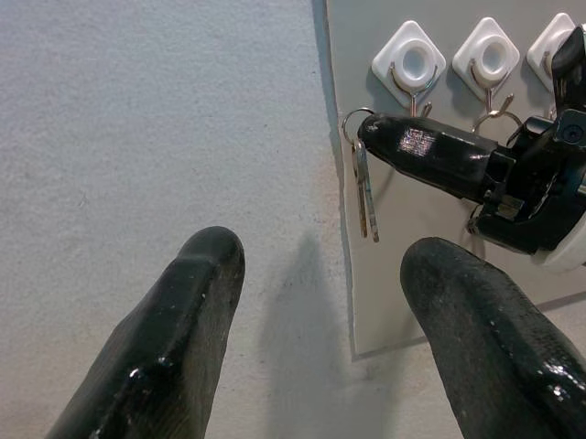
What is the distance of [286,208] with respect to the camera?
245 mm

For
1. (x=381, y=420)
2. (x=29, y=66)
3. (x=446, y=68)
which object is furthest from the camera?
(x=381, y=420)

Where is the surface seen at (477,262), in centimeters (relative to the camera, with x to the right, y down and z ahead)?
(3.8, 0.9, 8.1)

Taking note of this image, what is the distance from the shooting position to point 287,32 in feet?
0.718

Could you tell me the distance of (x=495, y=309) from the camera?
6.5cm

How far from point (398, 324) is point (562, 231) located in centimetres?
15.2

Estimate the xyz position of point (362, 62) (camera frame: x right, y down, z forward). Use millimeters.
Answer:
(38, -97, 230)

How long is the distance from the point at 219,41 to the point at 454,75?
0.502ft

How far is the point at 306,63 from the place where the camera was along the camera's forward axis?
0.226 m

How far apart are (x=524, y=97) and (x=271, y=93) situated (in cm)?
18.3

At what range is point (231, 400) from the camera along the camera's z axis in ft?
0.881

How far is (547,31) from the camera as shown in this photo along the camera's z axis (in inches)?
10.00

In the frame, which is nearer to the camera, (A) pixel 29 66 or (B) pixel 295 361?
(A) pixel 29 66

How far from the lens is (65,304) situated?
22.0cm

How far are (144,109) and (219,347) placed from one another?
0.558ft

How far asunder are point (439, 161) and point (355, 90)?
82 mm

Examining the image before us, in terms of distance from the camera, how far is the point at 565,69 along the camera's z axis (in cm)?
17.2

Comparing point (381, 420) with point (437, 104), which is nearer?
point (437, 104)

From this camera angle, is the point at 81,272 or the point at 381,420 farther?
the point at 381,420

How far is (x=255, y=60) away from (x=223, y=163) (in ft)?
0.205

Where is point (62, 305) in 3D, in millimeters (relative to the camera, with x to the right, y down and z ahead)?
(-140, 51, 220)

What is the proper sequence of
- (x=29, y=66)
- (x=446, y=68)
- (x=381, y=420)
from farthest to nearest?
(x=381, y=420)
(x=446, y=68)
(x=29, y=66)

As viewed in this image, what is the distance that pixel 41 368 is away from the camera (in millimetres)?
225
